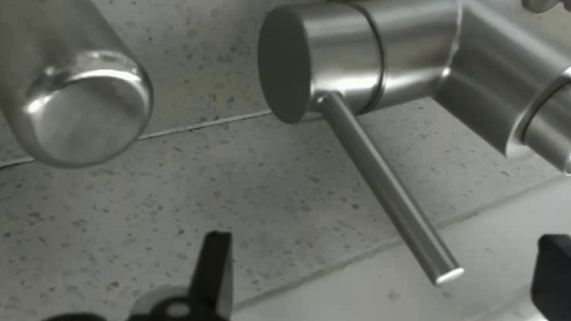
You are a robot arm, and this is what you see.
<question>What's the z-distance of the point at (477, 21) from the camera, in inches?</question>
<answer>9.2</answer>
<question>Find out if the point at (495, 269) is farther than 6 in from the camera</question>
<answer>Yes</answer>
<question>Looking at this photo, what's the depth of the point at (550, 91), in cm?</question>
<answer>21.1</answer>
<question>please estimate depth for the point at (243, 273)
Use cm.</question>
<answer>21.6</answer>
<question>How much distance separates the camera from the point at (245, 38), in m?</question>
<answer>0.263</answer>
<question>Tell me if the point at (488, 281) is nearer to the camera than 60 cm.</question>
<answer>Yes</answer>
